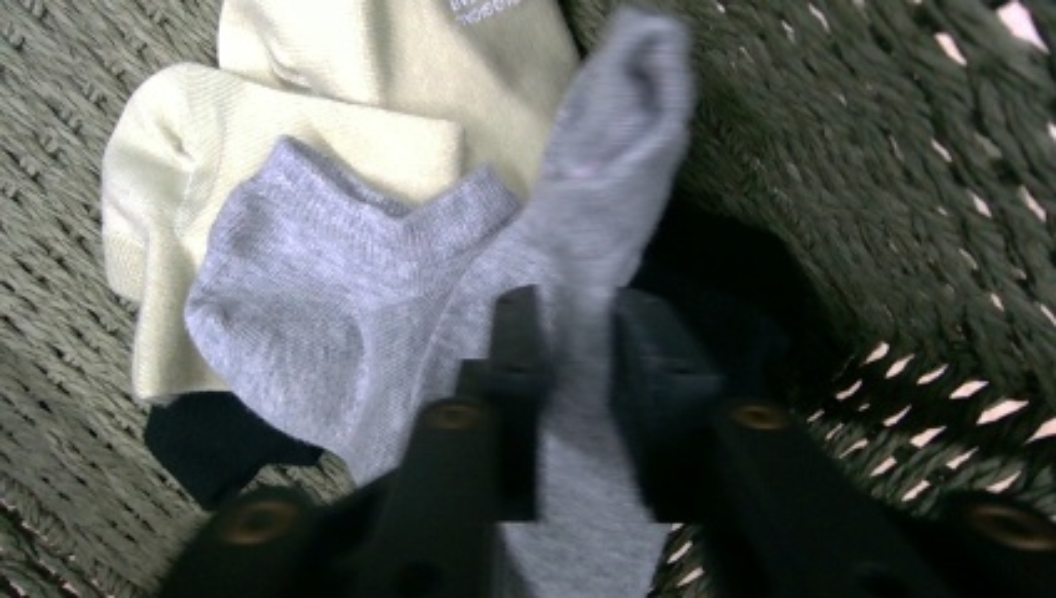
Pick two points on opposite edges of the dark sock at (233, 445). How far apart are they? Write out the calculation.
Actual size ≈ 2.5 cm
Endpoints: (211, 393), (248, 480)
Size in pixels = sqrt((248 - 211)^2 + (480 - 393)^2) = 95 px
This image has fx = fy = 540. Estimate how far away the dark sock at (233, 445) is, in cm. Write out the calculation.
Distance = focal length * actual size / size in pixels = 540 * 2.5 / 95 = 14.2 cm
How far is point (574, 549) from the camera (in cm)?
9.5
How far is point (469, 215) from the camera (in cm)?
11.8
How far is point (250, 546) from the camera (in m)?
0.052
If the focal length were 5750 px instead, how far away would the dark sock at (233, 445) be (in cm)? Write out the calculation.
Distance = focal length * actual size / size in pixels = 5750 * 2.5 / 95 = 151.3 cm
